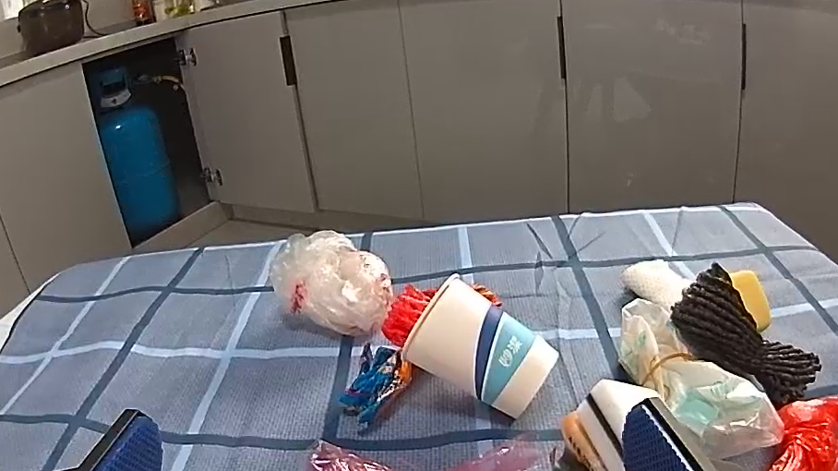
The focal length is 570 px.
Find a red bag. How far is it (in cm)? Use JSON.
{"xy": [806, 470], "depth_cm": 22.2}
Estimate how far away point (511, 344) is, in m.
0.346
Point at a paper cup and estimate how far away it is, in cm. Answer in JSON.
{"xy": [467, 341], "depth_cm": 34.8}
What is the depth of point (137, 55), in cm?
183.8
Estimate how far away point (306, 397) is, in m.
0.418
